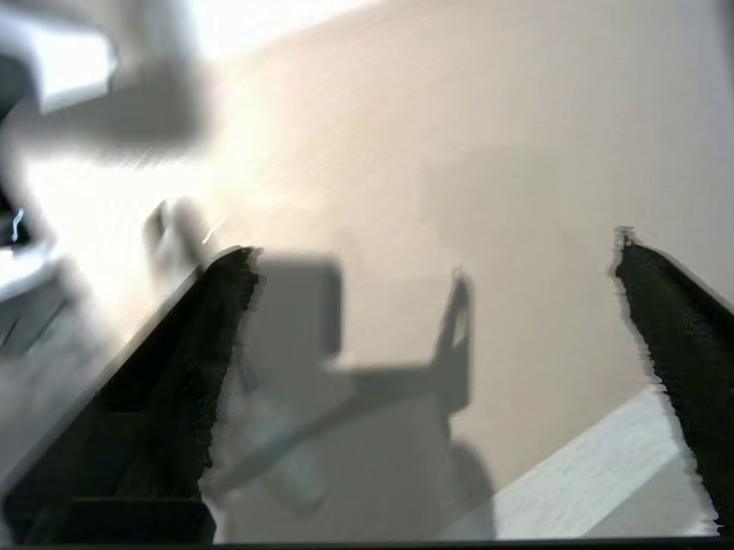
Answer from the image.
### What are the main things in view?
Two black gripper fingers, a pale beige surface, shadows and blurry objects at the left

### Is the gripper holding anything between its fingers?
No

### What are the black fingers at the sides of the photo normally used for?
Gripping and picking up objects

### What depth would a depth sensor at the camera report for the point seen at (x=473, y=152)? Use millimeters.
234

### Estimate how far point (x=508, y=263) lies from the point seen at (x=473, y=152) in the physical scene. Use millimeters.
58

